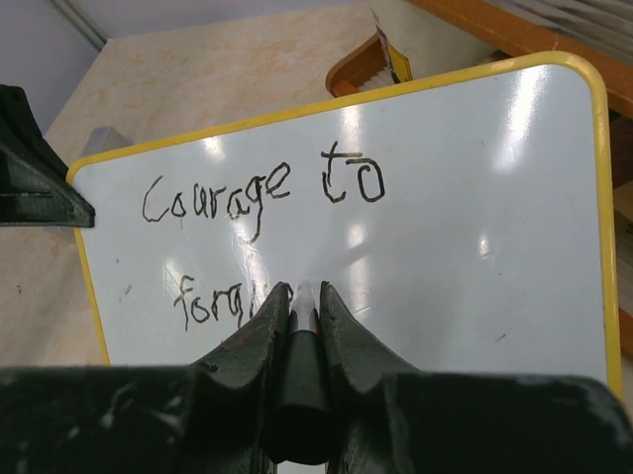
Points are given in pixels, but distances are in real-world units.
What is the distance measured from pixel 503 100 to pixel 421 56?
0.19 metres

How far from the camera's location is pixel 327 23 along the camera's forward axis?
56.1cm

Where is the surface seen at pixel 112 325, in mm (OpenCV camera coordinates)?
(-162, 70, 306)

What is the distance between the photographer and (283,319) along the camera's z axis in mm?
114

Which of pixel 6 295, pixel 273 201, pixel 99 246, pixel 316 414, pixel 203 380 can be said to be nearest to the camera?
pixel 203 380

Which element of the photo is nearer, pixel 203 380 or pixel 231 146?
pixel 203 380

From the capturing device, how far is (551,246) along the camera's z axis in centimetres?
19.2

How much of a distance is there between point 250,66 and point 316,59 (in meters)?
0.11

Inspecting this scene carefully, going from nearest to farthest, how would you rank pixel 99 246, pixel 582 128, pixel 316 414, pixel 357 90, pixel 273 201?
pixel 316 414, pixel 582 128, pixel 273 201, pixel 99 246, pixel 357 90

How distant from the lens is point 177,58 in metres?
0.67

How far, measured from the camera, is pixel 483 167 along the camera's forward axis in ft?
0.65

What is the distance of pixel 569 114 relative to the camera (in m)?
0.18

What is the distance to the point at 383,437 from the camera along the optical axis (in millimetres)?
45

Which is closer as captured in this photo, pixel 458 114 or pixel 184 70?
pixel 458 114

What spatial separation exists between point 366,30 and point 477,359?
0.47 metres

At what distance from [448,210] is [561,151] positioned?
59 mm

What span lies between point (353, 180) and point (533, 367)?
0.14m

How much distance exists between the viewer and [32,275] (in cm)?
54.1

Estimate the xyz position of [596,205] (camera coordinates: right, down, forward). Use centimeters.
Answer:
(13.4, -1.5, 18.3)

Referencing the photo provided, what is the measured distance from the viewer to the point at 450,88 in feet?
0.65

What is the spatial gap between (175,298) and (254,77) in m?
0.40

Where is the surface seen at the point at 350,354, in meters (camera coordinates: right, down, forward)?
(0.007, 0.026, 0.086)

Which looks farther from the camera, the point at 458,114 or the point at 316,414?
the point at 458,114
